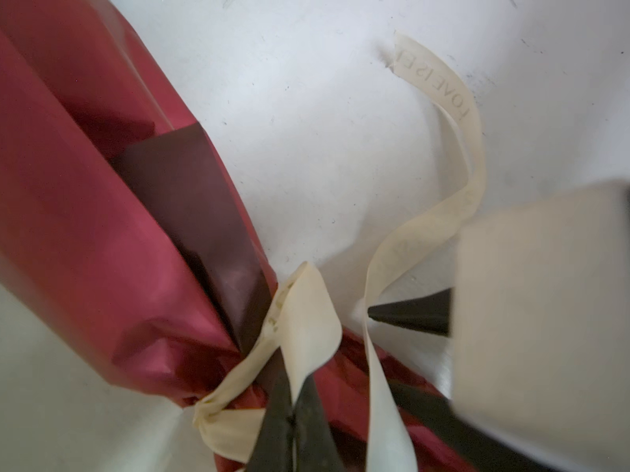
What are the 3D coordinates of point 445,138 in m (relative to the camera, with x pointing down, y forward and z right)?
(-0.070, 0.208, 0.098)

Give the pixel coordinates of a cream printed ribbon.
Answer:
(303, 311)

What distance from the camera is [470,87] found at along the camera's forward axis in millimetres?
225

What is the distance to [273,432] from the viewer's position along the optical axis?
6.5 cm

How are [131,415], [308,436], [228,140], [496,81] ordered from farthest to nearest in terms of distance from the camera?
[496,81] > [228,140] > [131,415] > [308,436]

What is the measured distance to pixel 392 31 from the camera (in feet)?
0.728

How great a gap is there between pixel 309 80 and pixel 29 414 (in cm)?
24.8

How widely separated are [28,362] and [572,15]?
49.2 cm

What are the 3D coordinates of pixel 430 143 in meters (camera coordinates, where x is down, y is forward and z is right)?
(-0.065, 0.204, 0.086)

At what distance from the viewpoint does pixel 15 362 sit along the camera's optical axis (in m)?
0.125

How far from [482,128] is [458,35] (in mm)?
85

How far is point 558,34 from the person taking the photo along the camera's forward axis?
0.260m

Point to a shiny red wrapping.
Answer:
(41, 196)

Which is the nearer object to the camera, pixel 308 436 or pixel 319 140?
pixel 308 436

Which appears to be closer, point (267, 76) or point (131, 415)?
point (131, 415)

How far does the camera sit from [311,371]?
92 mm

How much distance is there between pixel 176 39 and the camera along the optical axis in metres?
0.181

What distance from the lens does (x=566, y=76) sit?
0.817 feet

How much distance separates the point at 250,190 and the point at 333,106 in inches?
3.40
